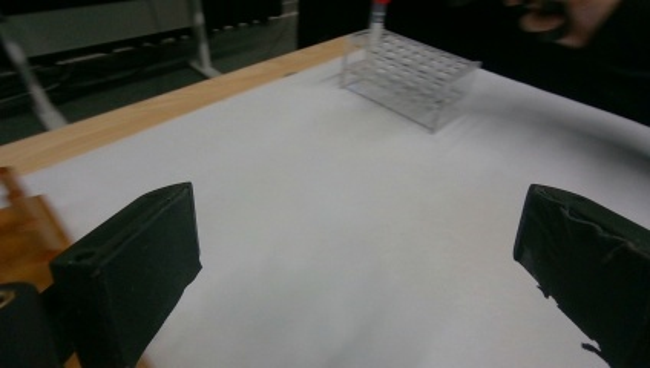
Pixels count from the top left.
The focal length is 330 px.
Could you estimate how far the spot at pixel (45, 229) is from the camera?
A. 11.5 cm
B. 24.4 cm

B

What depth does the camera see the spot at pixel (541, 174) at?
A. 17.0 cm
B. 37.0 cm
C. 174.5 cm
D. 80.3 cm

B

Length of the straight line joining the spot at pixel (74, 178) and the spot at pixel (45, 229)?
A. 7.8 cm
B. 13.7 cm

A

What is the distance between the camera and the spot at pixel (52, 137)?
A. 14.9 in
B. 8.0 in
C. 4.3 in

A

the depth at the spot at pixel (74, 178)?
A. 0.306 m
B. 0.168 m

A

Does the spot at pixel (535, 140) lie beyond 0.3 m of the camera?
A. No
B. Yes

B

